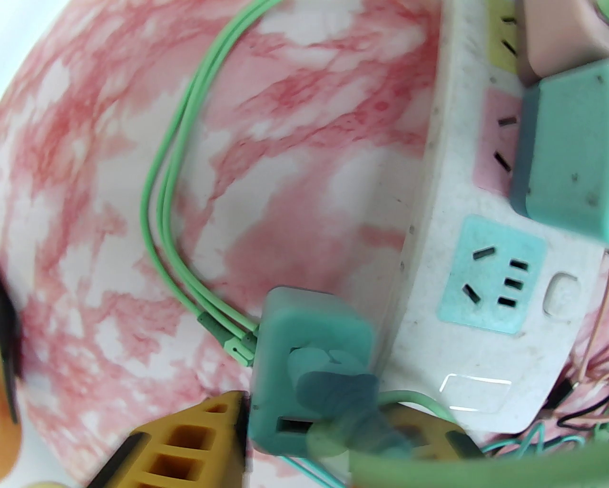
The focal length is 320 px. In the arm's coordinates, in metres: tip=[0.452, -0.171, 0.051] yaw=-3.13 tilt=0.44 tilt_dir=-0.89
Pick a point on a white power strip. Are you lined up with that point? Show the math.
White power strip: at (496, 378)
Going straight down, the gripper lands at: (278, 394)
Gap right in the image ≈ 0.074 m
Gap up in the image ≈ 0.000 m
Image right, in the arm's axes = (cos(yaw), sin(yaw)) = (cos(-3.13), sin(-3.13)) = (-1.000, -0.012)
Image up, in the arm's axes = (-sin(yaw), cos(yaw)) = (0.012, -1.000)
Move = gap right × image right + gap up × image up = 0.074 × (-1.000, -0.012) + 0.000 × (0.012, -1.000) = (-0.074, -0.001) m
New position = tip + move = (0.452, -0.171) + (-0.074, -0.001) = (0.378, -0.172) m
Length of the move = √((-0.074)² + (-0.001)²) = 0.074 m
Lined up (within 0.02 m)? 0.074 ≥ 0.02, so no
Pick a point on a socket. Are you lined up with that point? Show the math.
Socket: at (497, 263)
Going straight down, the gripper lands at: (278, 394)
Gap right in the image ≈ 0.065 m
Gap up in the image ≈ 0.041 m
Image right, in the arm's axes = (cos(yaw), sin(yaw)) = (cos(-3.13), sin(-3.13)) = (-1.000, -0.012)
Image up, in the arm's axes = (-sin(yaw), cos(yaw)) = (0.012, -1.000)
Move = gap right × image right + gap up × image up = 0.065 × (-1.000, -0.012) + 0.041 × (0.012, -1.000) = (-0.065, -0.042) m
New position = tip + move = (0.452, -0.171) + (-0.065, -0.042) = (0.387, -0.213) m
Length of the move = √((-0.065)² + (-0.042)²) = 0.077 m
Lined up (within 0.02 m)? 0.077 ≥ 0.02, so no
